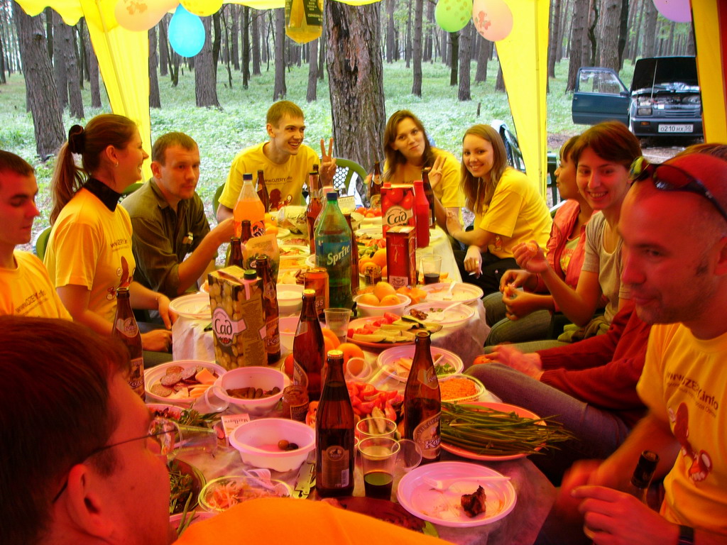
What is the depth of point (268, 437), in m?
1.470
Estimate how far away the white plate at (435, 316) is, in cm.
250.2
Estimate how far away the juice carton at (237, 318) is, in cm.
185.1
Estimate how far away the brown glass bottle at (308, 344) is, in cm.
171.4
